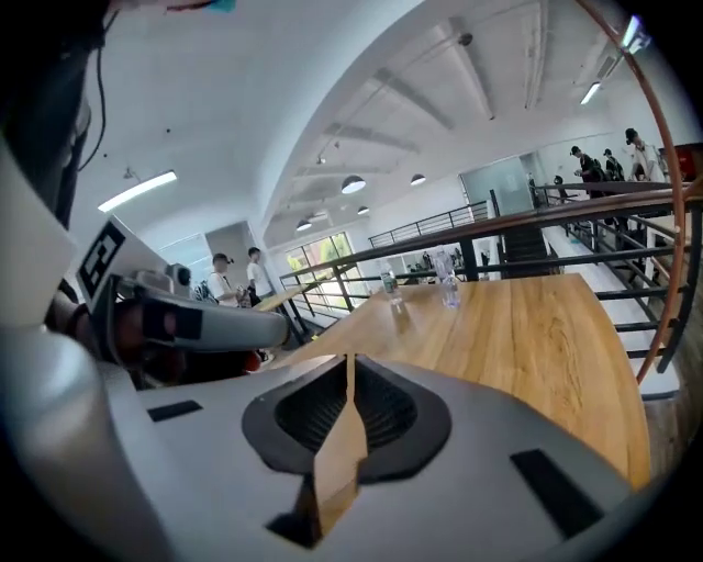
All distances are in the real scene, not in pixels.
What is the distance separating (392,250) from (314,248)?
5.14m

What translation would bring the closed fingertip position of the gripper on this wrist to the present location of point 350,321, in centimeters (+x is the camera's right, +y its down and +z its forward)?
(-0.6, 15.0, 65.2)

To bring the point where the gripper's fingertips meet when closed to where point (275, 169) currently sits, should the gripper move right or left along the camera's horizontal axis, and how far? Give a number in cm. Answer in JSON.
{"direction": "left", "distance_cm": 90.5}

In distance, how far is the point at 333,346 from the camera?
60.9 centimetres

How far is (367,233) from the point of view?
7.15 metres

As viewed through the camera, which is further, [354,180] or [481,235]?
[354,180]

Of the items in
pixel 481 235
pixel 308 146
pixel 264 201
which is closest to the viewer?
pixel 481 235

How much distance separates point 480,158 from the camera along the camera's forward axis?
11.271ft

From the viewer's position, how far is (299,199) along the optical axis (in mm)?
4817

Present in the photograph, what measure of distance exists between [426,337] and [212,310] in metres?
0.52

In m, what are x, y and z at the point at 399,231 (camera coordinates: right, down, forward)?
(1.833, -1.874, 6.458)

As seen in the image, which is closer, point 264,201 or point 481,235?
point 481,235

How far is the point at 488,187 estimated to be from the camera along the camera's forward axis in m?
3.78

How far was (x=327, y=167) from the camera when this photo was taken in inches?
155.94

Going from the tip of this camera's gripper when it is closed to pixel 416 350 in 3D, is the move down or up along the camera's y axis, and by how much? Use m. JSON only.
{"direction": "down", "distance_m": 0.156}

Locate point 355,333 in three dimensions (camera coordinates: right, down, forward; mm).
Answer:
(6, 223, 646)

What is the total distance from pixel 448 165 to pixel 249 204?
5.52 metres

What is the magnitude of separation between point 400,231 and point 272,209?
17.016 feet

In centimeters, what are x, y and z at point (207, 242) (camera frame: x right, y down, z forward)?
(-264.5, -63.9, 239.6)

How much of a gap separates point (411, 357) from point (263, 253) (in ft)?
10.49

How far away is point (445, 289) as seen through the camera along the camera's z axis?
55.0cm

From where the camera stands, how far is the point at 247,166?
2356 mm

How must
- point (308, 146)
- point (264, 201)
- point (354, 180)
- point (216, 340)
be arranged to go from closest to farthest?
point (216, 340), point (308, 146), point (264, 201), point (354, 180)

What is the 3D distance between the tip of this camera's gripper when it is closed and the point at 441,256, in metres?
0.52

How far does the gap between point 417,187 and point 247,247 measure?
222.95 inches

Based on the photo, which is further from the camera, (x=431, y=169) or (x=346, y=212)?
(x=346, y=212)

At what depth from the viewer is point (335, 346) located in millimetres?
605
